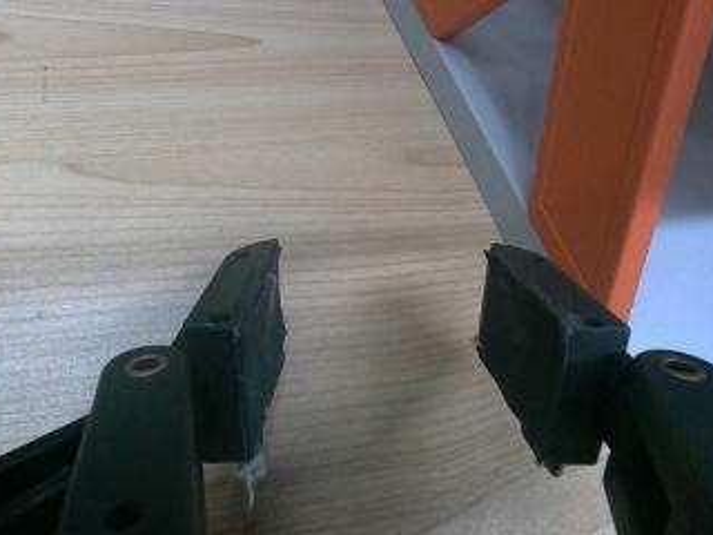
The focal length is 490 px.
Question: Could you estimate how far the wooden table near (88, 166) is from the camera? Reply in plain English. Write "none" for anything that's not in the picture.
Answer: That's 11.8 cm.

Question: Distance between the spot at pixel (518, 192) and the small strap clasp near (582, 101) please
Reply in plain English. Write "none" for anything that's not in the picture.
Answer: none

